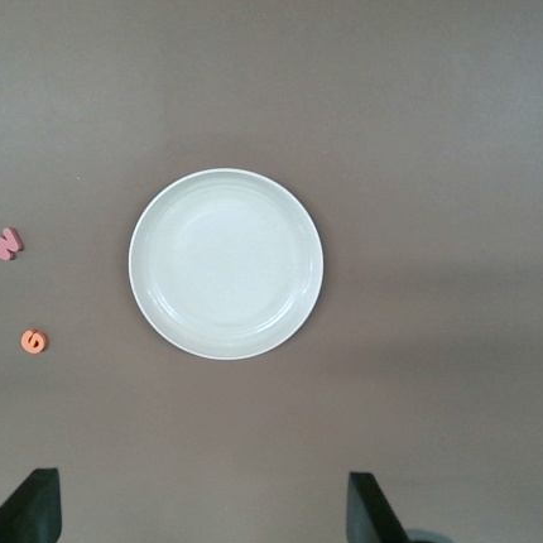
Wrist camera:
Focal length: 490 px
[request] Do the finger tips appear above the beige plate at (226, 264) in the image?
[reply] No.
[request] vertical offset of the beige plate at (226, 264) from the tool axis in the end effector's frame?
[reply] In gripper coordinates, the vertical correction needed to align with the beige plate at (226, 264) is 6.1 centimetres up.
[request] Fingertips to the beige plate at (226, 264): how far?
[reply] The fingertips are 37.0 centimetres from the beige plate at (226, 264).
